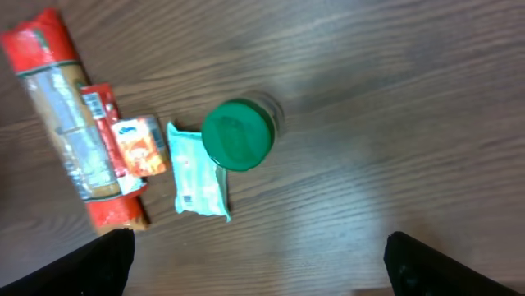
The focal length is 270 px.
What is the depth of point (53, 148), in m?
0.40
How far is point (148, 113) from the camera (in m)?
0.35
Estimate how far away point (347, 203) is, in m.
0.33
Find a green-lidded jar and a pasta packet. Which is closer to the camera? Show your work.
Green-lidded jar: pixel (243, 123), depth ~ 23.8 cm
Pasta packet: pixel (201, 183), depth ~ 33.7 cm
Depths: 23.8 < 33.7
Closer: green-lidded jar
